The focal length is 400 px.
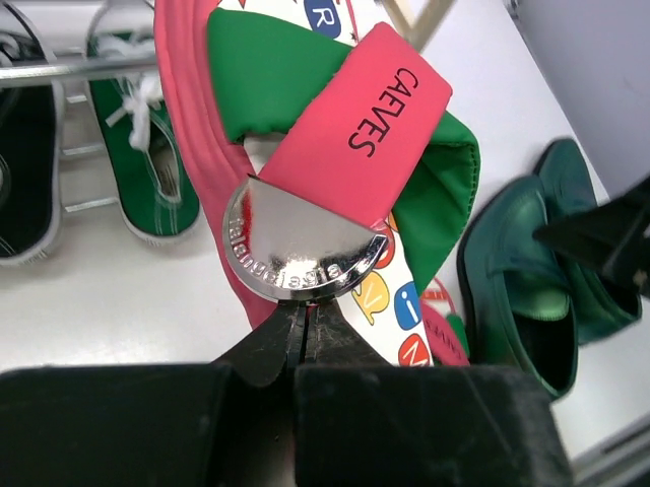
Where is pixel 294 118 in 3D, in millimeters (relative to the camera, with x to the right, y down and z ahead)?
(-12, -46, 139)

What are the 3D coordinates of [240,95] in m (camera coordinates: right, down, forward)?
(-0.030, -0.053, 0.136)

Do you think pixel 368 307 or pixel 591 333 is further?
pixel 591 333

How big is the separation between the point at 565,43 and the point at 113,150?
0.745 metres

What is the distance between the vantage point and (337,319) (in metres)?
0.105

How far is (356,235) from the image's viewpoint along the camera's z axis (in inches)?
4.74

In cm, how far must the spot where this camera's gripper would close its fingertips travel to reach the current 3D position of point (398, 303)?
5.1

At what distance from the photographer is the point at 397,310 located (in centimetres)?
18.1

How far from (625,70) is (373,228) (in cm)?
71.0

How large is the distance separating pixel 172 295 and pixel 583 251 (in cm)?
36.1

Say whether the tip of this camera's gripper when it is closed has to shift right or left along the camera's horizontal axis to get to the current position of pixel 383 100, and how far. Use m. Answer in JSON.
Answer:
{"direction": "right", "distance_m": 0.026}

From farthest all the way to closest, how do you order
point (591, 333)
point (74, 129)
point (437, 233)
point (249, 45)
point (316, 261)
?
point (591, 333) → point (74, 129) → point (437, 233) → point (249, 45) → point (316, 261)

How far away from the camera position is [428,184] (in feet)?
0.620

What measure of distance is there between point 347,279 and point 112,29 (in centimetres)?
39.0

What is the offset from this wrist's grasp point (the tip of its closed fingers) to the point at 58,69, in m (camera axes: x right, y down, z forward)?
(-0.141, -0.114, 0.065)

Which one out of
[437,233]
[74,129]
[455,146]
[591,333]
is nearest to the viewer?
[455,146]

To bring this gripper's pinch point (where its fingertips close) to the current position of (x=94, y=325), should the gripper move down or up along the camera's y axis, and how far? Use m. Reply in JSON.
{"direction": "down", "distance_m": 0.050}

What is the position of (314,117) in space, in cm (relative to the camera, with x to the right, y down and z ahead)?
(-0.5, -4.4, 13.3)

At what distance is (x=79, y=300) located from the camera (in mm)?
347

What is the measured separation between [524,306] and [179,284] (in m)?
0.363

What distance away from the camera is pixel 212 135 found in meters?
0.144

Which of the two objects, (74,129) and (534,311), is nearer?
(74,129)

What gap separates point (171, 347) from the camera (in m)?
0.357

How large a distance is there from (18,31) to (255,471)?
1.466ft

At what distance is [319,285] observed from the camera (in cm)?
11.6

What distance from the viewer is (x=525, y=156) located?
59.2 cm

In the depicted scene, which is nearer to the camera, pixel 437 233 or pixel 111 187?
pixel 437 233
